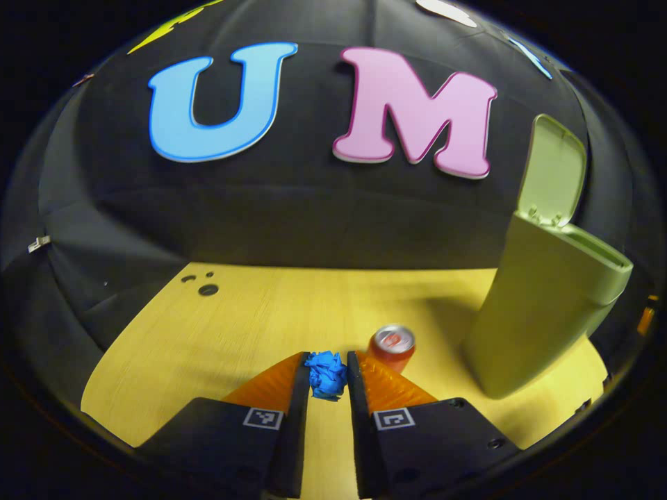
Of the spot at x=373, y=386 and the spot at x=367, y=185, the shallower in depth is the spot at x=373, y=386.
Of the spot at x=479, y=278 and the spot at x=460, y=345, the shallower in depth is the spot at x=460, y=345.
Of the spot at x=221, y=106 and the spot at x=360, y=402, the shallower in depth is the spot at x=360, y=402.
The scene depth at the spot at x=423, y=356 is 33 cm.
